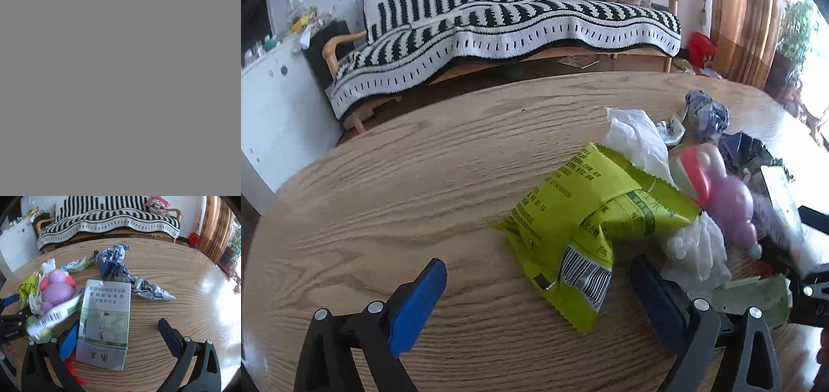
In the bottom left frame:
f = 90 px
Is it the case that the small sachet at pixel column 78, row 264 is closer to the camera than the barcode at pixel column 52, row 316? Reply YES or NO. NO.
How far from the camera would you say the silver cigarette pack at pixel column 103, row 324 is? Approximately 90mm.
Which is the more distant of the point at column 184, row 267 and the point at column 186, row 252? The point at column 186, row 252.
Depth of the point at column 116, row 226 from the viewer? Approximately 666mm.
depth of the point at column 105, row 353 Approximately 79mm.
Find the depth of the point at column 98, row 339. Approximately 84mm.
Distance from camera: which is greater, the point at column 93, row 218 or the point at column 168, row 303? The point at column 93, row 218.
